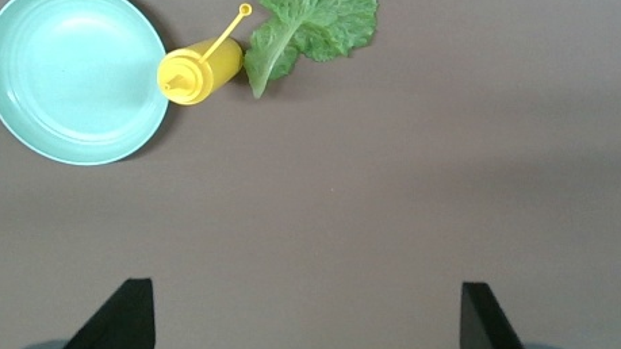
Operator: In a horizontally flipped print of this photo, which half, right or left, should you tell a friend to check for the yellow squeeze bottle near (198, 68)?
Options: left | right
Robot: right
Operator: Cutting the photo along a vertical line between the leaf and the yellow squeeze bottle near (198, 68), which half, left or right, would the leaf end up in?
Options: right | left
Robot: right
